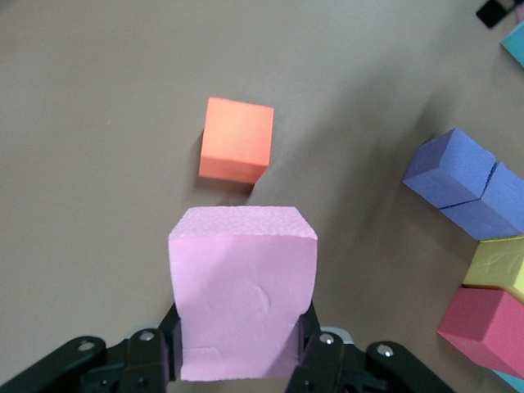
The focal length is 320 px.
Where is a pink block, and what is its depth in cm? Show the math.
Pixel: (242, 259)
Edge pixels: (174, 293), (312, 293)
Size in the image = 312 - 174 = 138 px
Physical size ~ 5.5 cm
Distance = focal length * physical size / size in the image = 320 * 5.5 / 138 = 12.8 cm
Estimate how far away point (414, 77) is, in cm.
43.1
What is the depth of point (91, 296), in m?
0.290
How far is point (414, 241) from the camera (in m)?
0.374
